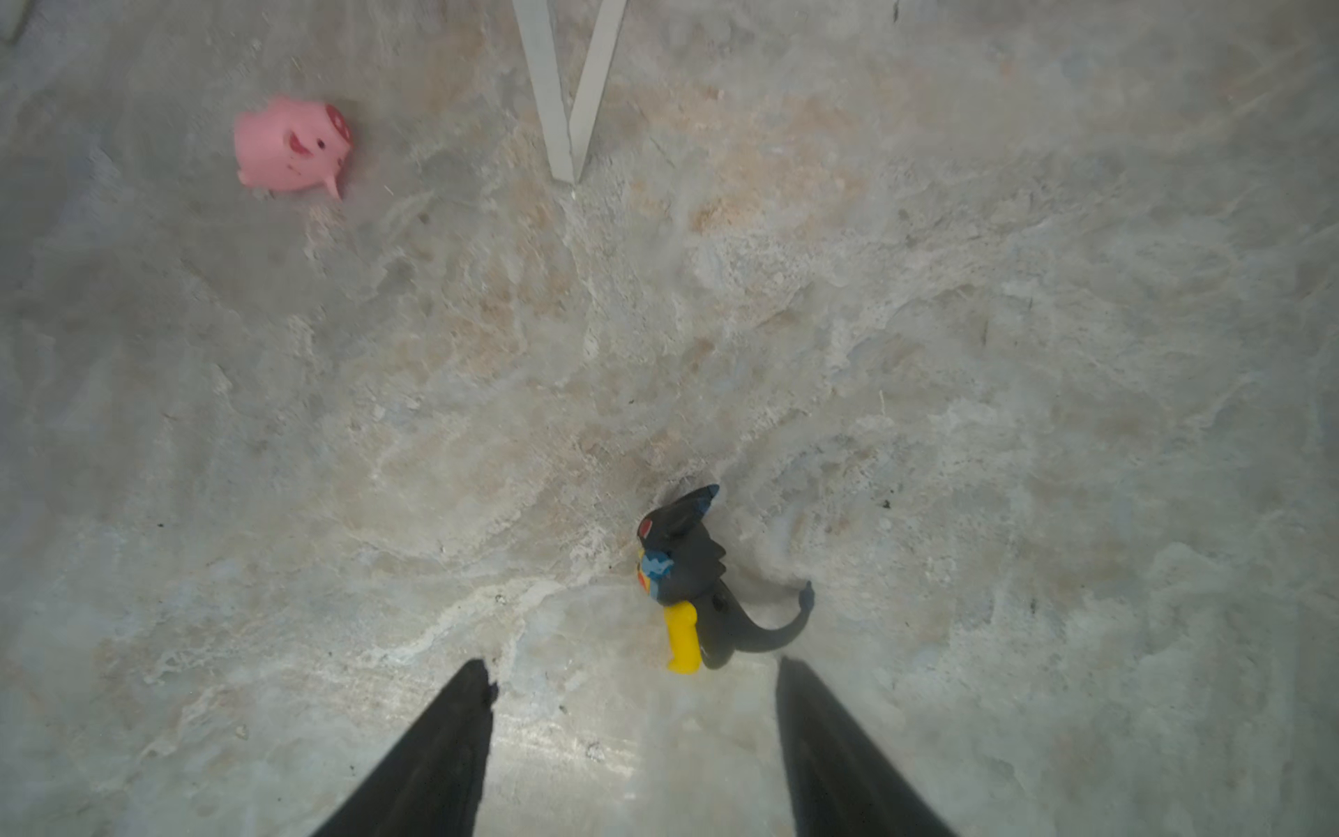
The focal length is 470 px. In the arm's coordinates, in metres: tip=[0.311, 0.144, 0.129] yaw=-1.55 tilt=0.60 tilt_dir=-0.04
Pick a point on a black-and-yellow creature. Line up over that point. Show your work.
Black-and-yellow creature: pixel (684, 579)
Spot straight below the gripper: (632, 576)
Error right in the picture: about 0.019 m
Error up in the picture: about 0.006 m
Picture right, in the arm's axes = (cos(yaw), sin(yaw)) = (cos(-1.55), sin(-1.55)) = (0.021, -1.000)
Picture up, in the arm's axes = (-sin(yaw), cos(yaw)) = (1.000, 0.021)
Move = error right * picture right + error up * picture up = 0.019 * (0.021, -1.000) + 0.006 * (1.000, 0.021) = (0.006, -0.019) m
New position = tip + move = (0.311, 0.144) + (0.006, -0.019) = (0.317, 0.125) m
Distance to move = sqrt(0.006^2 + (-0.019)^2) = 0.01992 m
Lined up to begin with (within 0.02 m)? 0.01992 < 0.02, so yes
